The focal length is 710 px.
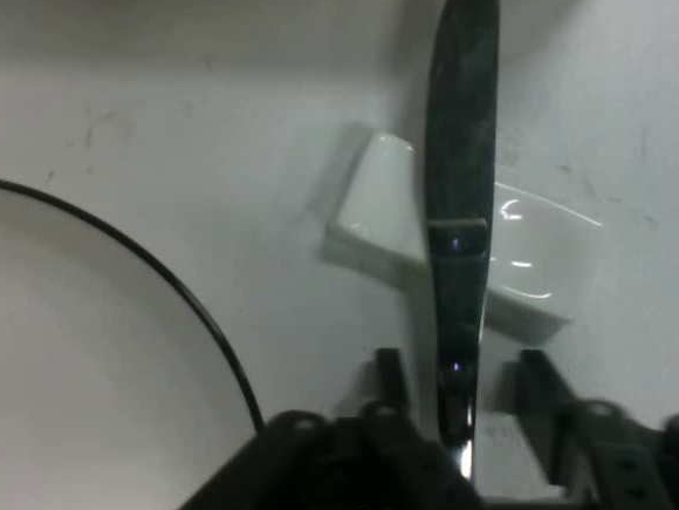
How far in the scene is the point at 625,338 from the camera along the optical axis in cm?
20.0

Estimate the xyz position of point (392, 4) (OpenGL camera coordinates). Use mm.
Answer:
(16, 75, -212)

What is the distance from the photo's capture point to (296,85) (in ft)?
0.69

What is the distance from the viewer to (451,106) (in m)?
0.18

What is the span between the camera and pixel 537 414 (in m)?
0.16

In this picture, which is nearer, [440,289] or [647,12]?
[440,289]

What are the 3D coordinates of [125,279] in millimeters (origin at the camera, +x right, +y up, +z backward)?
(-60, -7, -201)

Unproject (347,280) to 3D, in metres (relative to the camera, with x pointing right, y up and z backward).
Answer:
(0.002, -0.007, -0.203)

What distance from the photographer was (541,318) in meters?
0.19

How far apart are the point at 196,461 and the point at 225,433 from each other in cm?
1.1

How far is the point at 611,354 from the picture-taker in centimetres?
20.0

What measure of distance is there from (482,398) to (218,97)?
0.12 metres

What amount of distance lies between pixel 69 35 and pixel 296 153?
7.6 cm

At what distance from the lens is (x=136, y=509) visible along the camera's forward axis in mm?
194

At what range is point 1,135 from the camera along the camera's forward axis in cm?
20.9

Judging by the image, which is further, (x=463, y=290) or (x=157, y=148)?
(x=157, y=148)

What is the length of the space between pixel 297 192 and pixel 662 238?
0.344 feet

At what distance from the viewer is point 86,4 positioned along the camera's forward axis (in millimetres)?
213

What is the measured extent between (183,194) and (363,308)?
0.203ft

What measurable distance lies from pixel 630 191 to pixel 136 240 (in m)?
0.14
